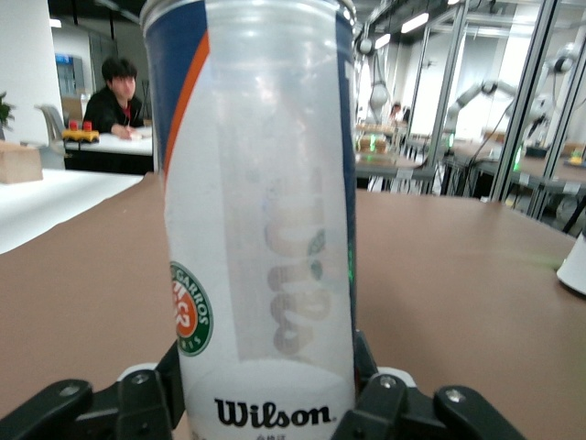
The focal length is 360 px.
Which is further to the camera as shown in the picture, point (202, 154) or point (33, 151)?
point (33, 151)

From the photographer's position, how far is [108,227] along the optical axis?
0.714m

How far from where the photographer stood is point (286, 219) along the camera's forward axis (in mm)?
103

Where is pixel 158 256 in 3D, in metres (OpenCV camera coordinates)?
(-0.236, 0.055, 0.608)

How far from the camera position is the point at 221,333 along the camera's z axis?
0.108 meters

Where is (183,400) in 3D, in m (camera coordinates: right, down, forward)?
(-0.043, 0.068, 0.136)

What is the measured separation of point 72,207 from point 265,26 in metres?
0.900

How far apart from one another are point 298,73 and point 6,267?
628 mm

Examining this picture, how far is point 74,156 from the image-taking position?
1696 millimetres

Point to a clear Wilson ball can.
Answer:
(260,229)

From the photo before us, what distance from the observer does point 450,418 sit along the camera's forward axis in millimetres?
98

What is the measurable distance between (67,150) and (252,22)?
6.411ft

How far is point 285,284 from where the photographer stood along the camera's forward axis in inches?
4.15

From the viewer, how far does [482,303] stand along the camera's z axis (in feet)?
1.774

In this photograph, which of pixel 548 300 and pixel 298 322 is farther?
pixel 548 300

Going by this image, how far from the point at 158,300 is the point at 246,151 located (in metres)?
0.438

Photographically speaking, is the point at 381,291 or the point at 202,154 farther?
the point at 381,291

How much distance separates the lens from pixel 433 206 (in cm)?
109.0
